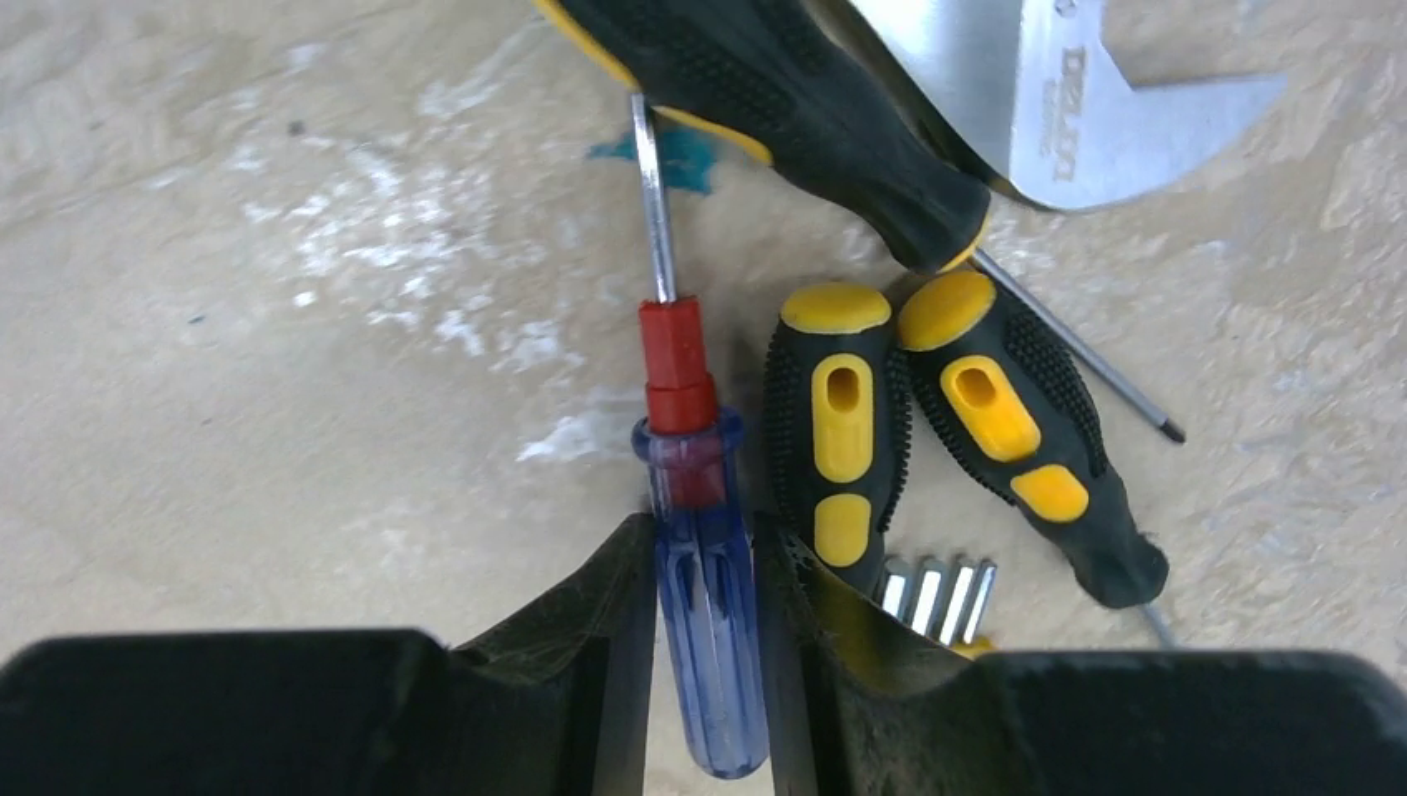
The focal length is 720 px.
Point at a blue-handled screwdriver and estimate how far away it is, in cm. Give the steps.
Pixel: (686, 438)
Edge pixels: (632, 440), (741, 431)
Apparent size = √((741 − 632)² + (440 − 431)²) = 109 px
Actual size ≈ 2.0 cm
Distance = focal length × actual size ÷ apparent size = 720 × 2.0 ÷ 109 = 13.2 cm
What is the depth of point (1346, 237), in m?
0.14
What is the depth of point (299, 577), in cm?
15.4
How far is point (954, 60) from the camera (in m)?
0.12
